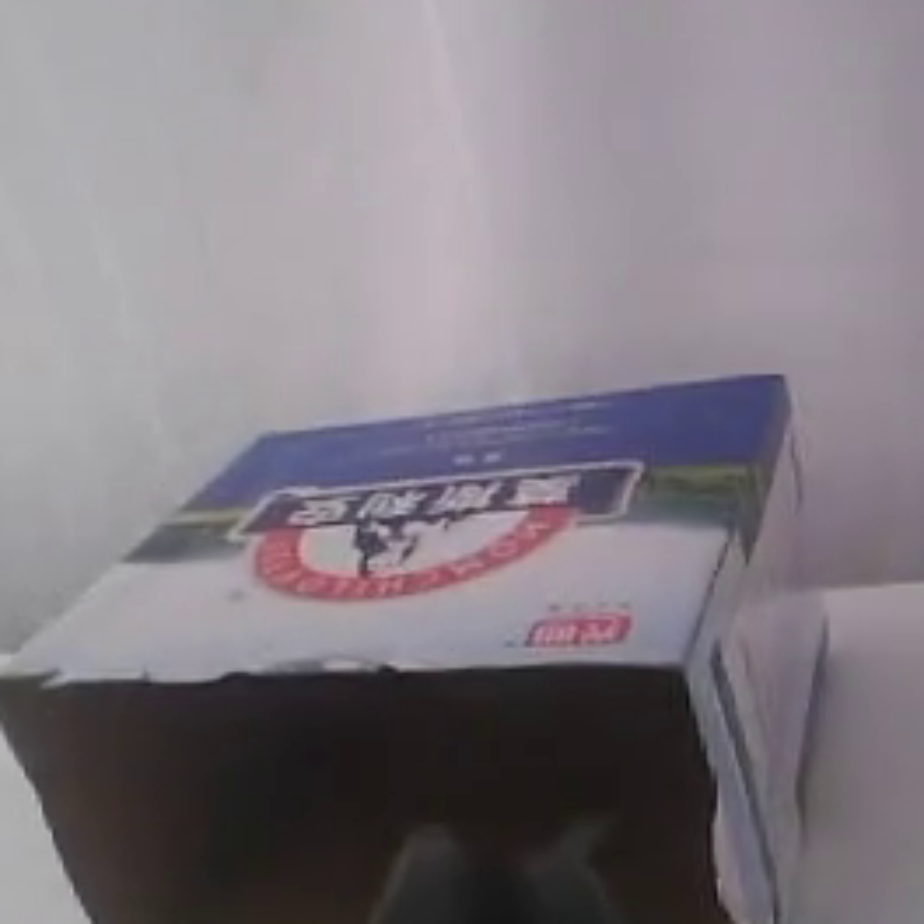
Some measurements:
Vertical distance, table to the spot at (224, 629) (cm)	13.2
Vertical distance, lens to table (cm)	36.7
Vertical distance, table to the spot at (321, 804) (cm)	5.8
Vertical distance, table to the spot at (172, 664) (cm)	13.3
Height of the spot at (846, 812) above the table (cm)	0.0
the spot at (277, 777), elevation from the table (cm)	7.4
